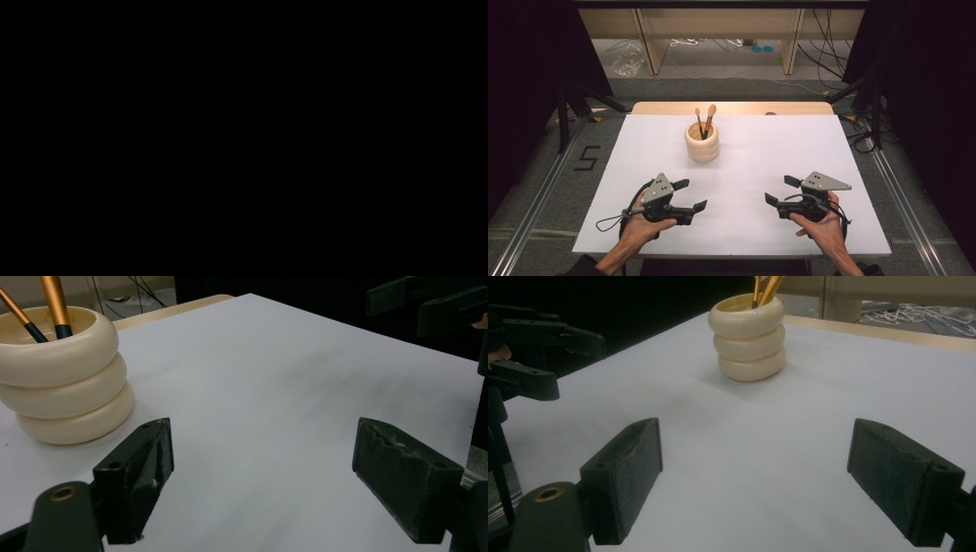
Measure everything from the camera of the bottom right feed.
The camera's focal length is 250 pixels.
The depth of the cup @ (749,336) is 31.1 centimetres.
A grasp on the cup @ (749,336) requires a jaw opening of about 9.2 centimetres.
